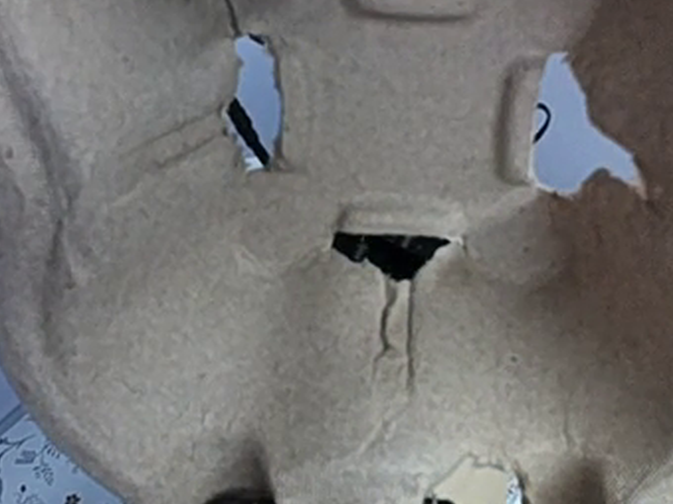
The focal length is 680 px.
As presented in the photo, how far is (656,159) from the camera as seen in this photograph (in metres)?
0.081

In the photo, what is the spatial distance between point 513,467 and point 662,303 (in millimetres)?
32

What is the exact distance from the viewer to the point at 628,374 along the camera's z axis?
0.289 ft

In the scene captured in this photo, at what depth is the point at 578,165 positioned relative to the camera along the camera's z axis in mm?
813

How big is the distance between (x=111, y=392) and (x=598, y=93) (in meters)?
0.079

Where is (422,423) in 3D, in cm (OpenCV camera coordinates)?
(1.2, 2.4, 9.3)

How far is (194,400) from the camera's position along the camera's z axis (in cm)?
9.4

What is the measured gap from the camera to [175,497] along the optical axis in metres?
0.092

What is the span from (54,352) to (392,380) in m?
0.047

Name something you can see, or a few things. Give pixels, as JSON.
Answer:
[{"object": "brown pulp cup carrier", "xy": [388, 117]}]

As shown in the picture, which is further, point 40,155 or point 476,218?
point 476,218

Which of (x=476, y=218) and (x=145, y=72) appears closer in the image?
(x=145, y=72)

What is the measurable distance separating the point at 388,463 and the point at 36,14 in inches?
2.81

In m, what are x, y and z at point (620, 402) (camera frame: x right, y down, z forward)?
(0.040, 0.022, 0.088)

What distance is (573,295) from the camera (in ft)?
0.319

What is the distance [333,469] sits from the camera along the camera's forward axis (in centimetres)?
9.0

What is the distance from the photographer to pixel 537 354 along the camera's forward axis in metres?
0.097
